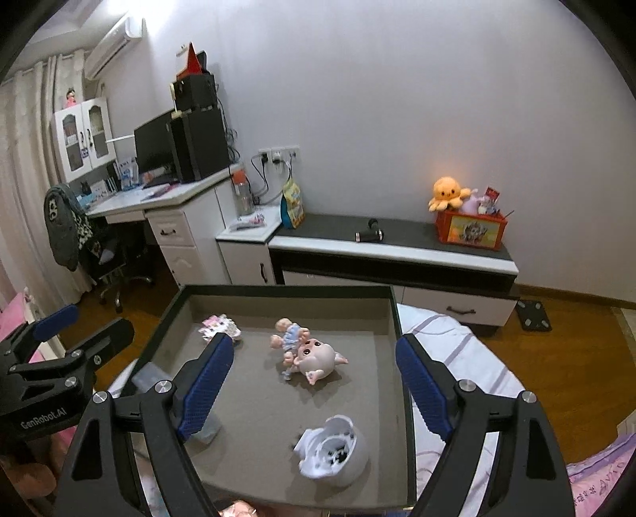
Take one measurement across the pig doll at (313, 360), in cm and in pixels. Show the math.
Physical size ≈ 4.0 cm
Edge pixels: (297, 350), (331, 372)
Apparent size = √((331 − 297)² + (372 − 350)²) = 40 px
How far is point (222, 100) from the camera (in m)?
1.080
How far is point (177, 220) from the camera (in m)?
0.983
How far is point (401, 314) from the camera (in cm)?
31.3
